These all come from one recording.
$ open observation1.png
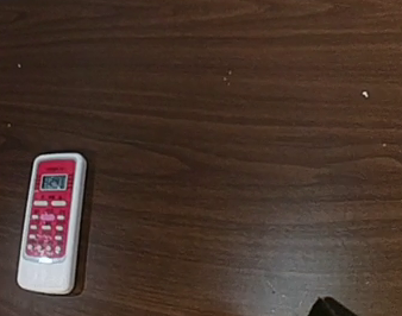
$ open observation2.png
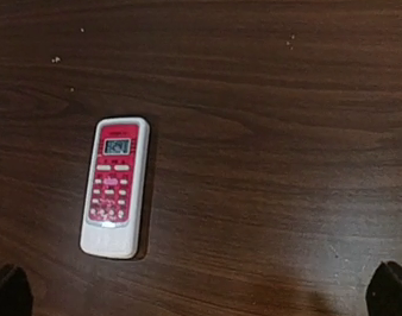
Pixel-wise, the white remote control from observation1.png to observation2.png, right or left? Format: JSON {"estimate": "right"}
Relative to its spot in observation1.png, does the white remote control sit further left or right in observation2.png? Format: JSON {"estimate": "right"}
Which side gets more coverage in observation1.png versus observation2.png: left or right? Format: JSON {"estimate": "right"}
